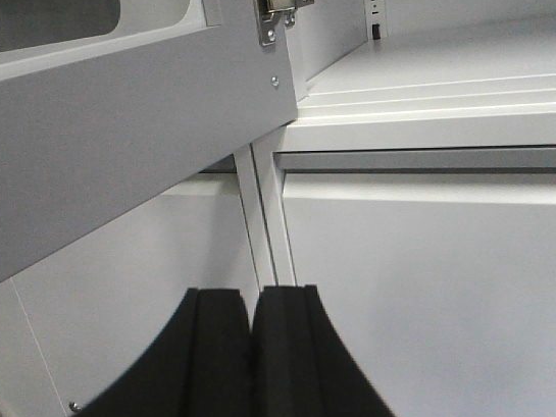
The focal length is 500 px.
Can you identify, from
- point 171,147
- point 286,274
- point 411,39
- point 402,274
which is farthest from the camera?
point 411,39

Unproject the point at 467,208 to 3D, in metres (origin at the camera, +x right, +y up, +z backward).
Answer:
(0.148, 0.000, -0.407)

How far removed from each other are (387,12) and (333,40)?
0.175m

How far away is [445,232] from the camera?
0.422m

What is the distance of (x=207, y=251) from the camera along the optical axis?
0.547 m

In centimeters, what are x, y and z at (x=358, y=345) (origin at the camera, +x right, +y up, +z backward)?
(7.9, -13.5, -50.9)

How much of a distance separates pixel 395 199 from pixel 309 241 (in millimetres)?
95

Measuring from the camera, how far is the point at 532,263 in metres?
0.402

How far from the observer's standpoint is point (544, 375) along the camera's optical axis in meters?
0.435

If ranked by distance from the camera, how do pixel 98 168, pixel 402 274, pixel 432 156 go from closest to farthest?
1. pixel 98 168
2. pixel 432 156
3. pixel 402 274

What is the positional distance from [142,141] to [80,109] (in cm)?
4.5

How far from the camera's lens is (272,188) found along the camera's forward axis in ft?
1.569

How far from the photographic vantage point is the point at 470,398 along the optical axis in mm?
477

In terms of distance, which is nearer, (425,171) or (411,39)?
(425,171)

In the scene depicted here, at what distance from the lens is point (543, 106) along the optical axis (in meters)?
0.366

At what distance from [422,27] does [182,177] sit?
1.933ft

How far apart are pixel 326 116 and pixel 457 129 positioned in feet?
0.365

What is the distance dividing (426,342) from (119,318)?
0.399 metres

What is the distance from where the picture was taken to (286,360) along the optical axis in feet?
0.288

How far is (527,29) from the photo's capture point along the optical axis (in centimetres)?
64.2

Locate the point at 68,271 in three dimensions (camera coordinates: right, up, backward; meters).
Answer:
(-0.284, -0.086, -0.676)

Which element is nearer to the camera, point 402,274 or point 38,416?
point 402,274

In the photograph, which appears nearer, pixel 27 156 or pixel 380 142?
pixel 27 156
